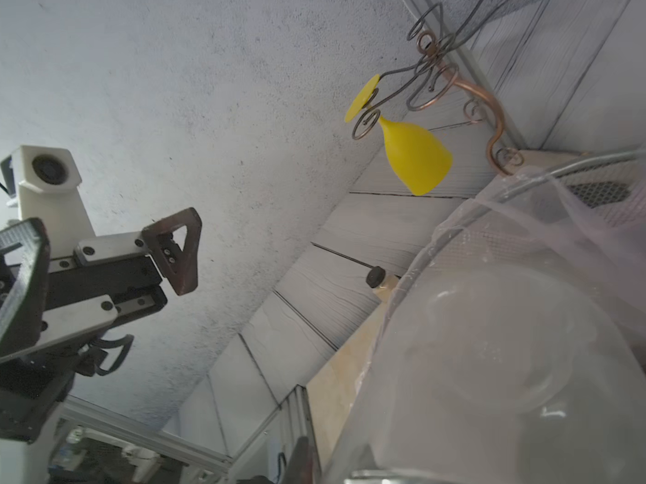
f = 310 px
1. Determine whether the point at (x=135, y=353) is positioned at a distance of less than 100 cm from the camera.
yep
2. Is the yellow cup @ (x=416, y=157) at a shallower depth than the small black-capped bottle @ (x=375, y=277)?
yep
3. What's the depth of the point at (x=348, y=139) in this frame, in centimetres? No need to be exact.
61 cm from the camera.
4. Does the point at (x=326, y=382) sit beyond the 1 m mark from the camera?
nope
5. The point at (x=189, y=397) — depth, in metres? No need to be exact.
The camera is 0.70 m from the point at (x=189, y=397).
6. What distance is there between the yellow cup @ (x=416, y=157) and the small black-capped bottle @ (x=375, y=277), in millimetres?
I get 214 mm.
